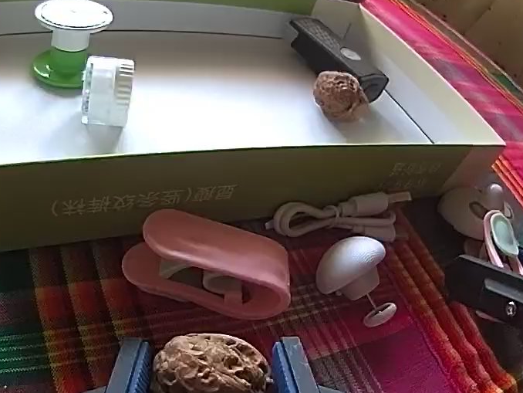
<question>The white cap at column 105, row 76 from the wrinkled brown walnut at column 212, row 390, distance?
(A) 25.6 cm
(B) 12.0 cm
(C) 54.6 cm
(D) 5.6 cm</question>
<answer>B</answer>
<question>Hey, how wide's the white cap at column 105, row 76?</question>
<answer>1.8 cm</answer>
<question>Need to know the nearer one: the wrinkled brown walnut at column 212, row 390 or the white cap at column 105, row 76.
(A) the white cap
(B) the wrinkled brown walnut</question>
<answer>B</answer>
